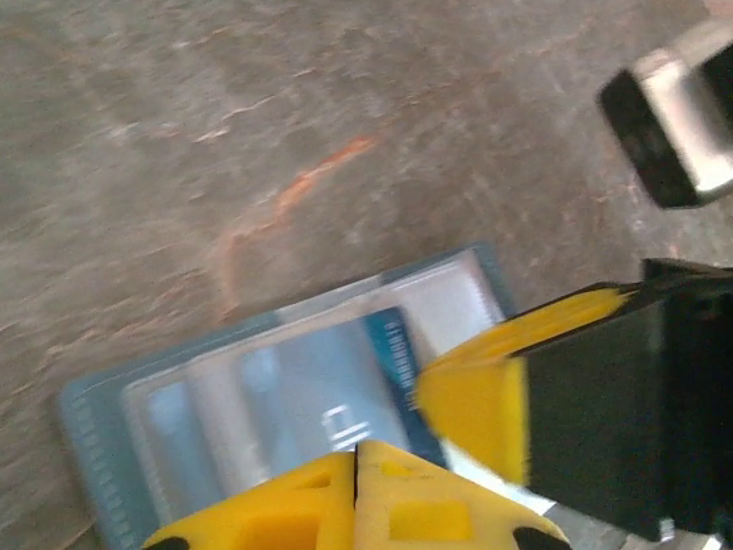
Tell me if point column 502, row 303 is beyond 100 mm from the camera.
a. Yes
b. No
a
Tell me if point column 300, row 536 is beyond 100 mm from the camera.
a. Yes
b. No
b
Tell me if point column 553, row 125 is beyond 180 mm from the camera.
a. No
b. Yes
b
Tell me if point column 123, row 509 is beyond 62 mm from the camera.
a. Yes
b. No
a
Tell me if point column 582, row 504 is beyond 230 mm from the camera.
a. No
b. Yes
a
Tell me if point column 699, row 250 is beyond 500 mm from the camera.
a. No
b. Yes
a
